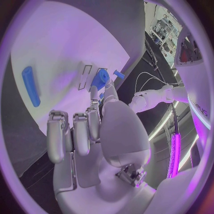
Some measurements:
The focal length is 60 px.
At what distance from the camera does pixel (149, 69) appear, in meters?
0.537 m
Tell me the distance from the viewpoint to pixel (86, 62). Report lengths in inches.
4.1 in
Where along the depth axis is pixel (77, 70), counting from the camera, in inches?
4.1 in
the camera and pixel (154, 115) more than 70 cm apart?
yes
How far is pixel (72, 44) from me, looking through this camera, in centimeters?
6.2 cm
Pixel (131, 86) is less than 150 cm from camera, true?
yes
